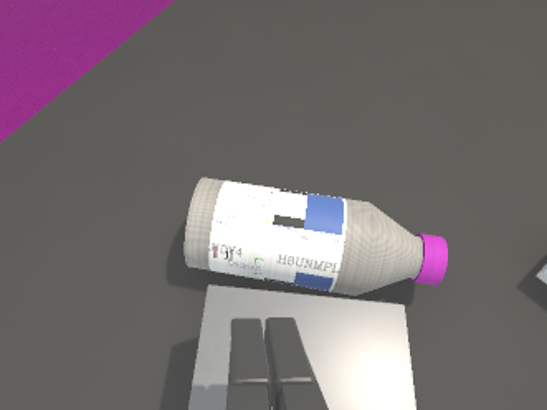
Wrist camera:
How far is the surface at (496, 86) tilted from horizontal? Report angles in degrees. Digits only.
0
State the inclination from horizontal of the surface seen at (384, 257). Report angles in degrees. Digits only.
45
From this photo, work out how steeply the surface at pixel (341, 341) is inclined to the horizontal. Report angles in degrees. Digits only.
0
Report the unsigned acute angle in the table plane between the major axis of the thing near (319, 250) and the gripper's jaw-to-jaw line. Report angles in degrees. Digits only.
12
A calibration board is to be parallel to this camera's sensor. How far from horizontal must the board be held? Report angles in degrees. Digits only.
34
